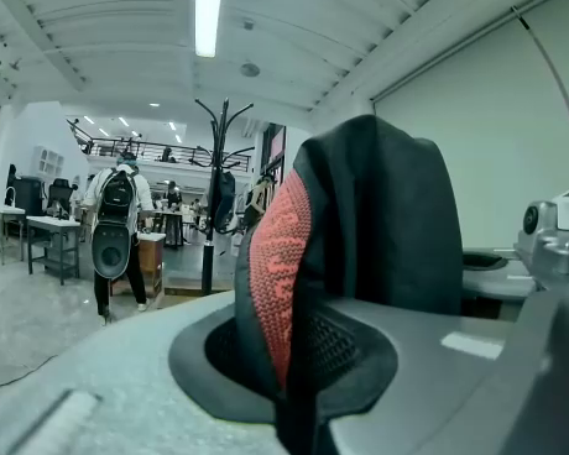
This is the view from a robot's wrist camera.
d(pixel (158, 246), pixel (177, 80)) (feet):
7.3
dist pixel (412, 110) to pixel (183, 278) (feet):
10.9
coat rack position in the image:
(214, 174)
